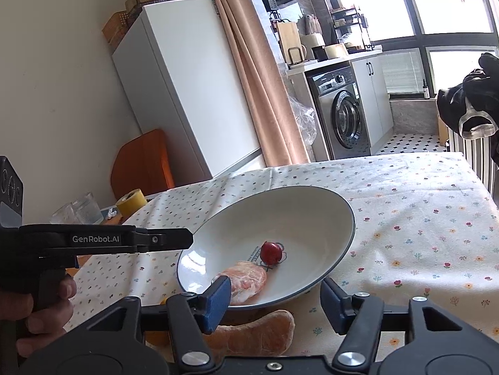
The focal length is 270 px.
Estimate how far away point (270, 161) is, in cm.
132.5
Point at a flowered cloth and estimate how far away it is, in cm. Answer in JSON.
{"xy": [433, 236], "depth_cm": 24.6}
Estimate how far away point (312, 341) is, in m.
0.201
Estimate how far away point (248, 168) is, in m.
1.260
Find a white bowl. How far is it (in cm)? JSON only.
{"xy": [312, 221], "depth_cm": 31.7}
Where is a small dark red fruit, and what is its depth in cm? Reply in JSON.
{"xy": [271, 252], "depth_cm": 28.8}
